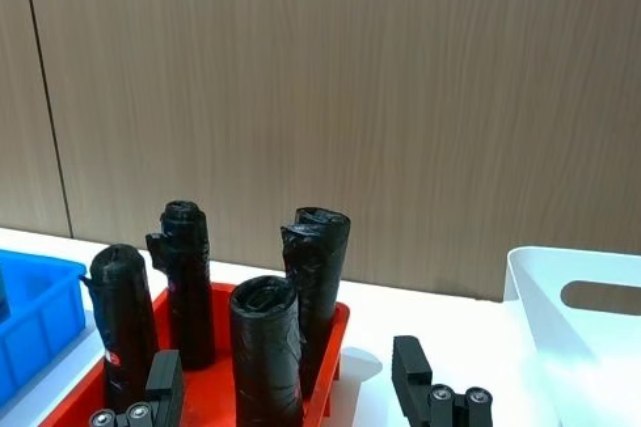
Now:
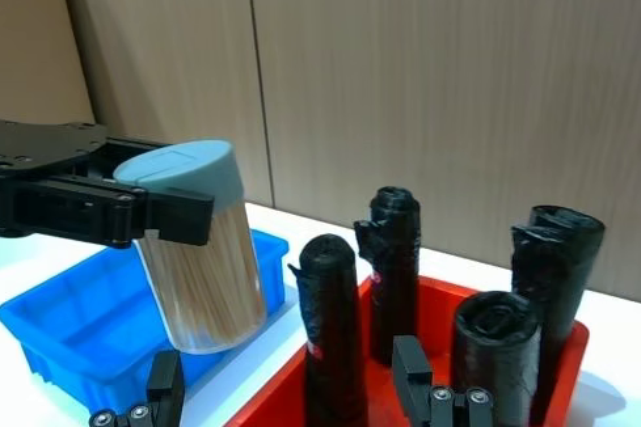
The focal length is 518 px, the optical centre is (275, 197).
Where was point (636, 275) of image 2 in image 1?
[388, 265]
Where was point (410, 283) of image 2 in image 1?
[203, 288]
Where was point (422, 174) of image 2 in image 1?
[214, 194]
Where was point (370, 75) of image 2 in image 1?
[160, 103]
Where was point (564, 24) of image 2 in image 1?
[317, 61]
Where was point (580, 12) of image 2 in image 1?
[327, 52]
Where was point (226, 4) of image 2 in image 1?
[9, 30]
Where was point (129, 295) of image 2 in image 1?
out of view
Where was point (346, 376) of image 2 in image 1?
[145, 378]
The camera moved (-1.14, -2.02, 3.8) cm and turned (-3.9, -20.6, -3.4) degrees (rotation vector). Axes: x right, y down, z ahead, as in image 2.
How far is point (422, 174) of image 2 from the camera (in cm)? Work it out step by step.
Same point in image 1: (214, 194)
Lens distortion: small
Corrected for the turn = (214, 194) rotated by (3.9, 20.6, 3.4) degrees = (404, 160)
Parallax in x = 404 - 422 = -18 px
Pixels from centre = 404 - 275 = 129 px
Depth = (focal length * move right - pixels from centre * move ahead) / parallax = (518 * (-1.14) - 129 * 3.8) / (-18) = (-590.52 - 490.2) / (-18) = -1080.72 / (-18) = 60.0 cm
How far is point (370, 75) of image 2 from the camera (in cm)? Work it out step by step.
Same point in image 1: (160, 103)
Lens distortion: small
Corrected for the turn = (160, 103) rotated by (3.9, 20.6, 3.4) degrees = (355, 66)
Parallax in x = 355 - 370 = -15 px
Pixels from centre = 355 - 275 = 80 px
Depth = (focal length * move right - pixels from centre * move ahead) / parallax = (518 * (-1.14) - 80 * 3.8) / (-15) = (-590.52 - 304) / (-15) = -894.52 / (-15) = 59.6 cm
